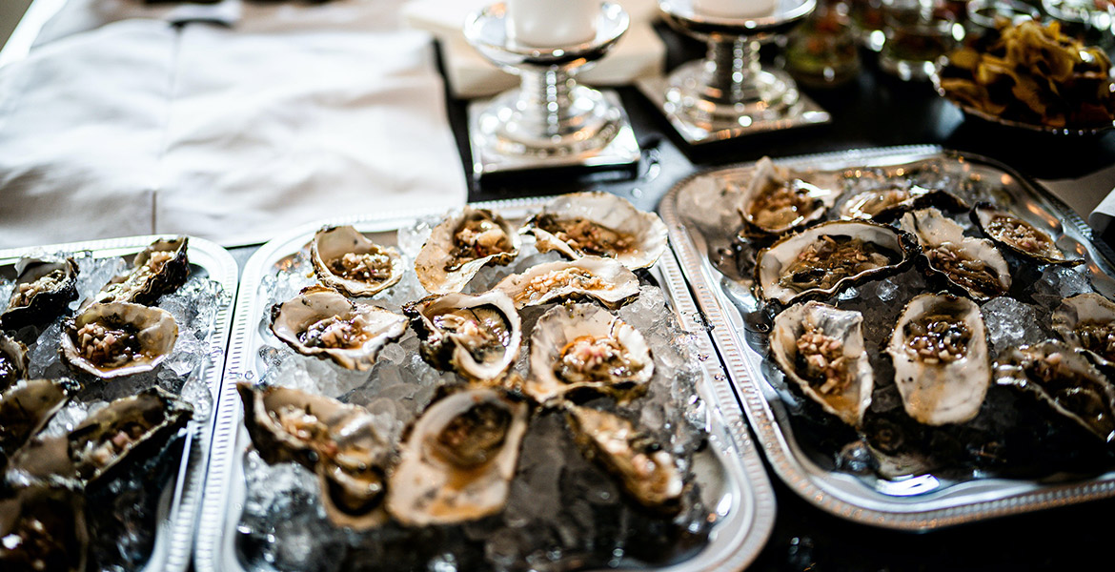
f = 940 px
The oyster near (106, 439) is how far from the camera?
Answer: In this image, the depth of the oyster near (106, 439) is roughly 495 mm.
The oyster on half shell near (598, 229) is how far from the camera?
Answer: In this image, the depth of the oyster on half shell near (598, 229) is roughly 633 mm.
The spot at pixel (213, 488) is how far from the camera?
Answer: In this image, the depth of the spot at pixel (213, 488) is roughly 493 mm.
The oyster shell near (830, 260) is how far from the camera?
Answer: In this image, the depth of the oyster shell near (830, 260) is roughly 596 mm.
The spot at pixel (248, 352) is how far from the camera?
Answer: In this image, the depth of the spot at pixel (248, 352) is roughly 562 mm.
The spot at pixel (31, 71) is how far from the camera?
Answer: In this image, the depth of the spot at pixel (31, 71) is roughly 850 mm.
